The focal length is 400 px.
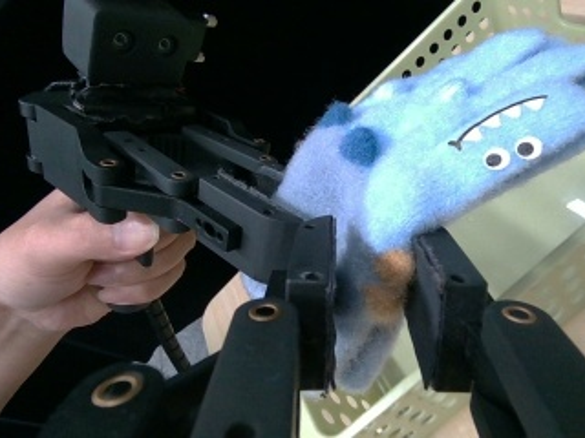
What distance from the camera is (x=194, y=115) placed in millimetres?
189

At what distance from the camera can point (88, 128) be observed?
0.15 m

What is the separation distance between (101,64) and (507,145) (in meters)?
0.16

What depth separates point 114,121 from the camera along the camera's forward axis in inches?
6.34

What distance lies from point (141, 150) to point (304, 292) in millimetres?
103

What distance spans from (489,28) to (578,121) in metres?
0.30

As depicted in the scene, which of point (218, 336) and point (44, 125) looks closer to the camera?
point (44, 125)

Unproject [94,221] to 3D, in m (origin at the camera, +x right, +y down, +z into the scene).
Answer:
(-0.073, 0.001, 0.155)

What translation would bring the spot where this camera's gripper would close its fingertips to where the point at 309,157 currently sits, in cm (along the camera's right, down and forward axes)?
(-1.3, -2.6, 1.8)

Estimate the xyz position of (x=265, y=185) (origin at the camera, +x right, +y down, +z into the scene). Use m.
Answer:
(-0.010, -0.013, 0.154)

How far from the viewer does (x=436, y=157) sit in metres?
0.09

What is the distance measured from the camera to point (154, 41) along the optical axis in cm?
17.4

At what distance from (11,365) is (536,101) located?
0.27 meters

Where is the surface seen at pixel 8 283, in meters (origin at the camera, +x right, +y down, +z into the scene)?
(-0.123, 0.028, 0.184)

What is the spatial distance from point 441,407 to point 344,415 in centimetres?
5.6

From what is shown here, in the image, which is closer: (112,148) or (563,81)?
(563,81)

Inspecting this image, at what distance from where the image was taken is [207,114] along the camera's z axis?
0.639 ft

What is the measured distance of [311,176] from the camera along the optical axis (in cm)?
12.9

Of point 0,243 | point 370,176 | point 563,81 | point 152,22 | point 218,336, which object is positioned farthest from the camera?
point 218,336

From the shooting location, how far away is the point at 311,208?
5.10 inches

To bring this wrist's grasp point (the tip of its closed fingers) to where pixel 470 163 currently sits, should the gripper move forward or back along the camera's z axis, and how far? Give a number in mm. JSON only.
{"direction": "back", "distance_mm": 30}

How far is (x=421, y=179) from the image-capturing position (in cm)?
8.5

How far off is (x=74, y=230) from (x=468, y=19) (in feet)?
1.03

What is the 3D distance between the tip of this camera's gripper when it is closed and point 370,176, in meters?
0.02

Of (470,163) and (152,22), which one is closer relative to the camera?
(470,163)

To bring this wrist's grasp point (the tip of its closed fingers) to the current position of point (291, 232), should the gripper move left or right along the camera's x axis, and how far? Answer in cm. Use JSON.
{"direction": "left", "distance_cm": 1.9}

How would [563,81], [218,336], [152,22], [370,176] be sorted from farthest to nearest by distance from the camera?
[218,336] > [152,22] > [370,176] > [563,81]
